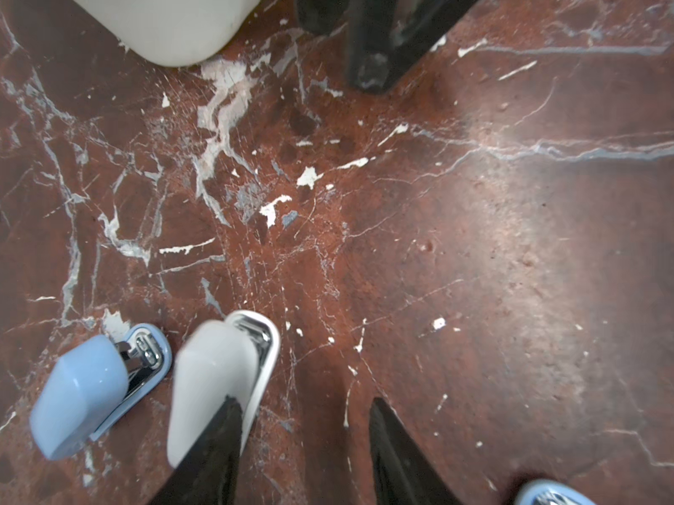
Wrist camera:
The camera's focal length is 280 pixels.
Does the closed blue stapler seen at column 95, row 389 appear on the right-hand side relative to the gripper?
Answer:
no
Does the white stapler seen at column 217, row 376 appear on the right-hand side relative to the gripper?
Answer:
no
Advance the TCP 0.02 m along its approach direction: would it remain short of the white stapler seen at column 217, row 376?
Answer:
no
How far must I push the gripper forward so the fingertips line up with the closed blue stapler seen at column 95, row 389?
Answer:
Approx. 13 mm.
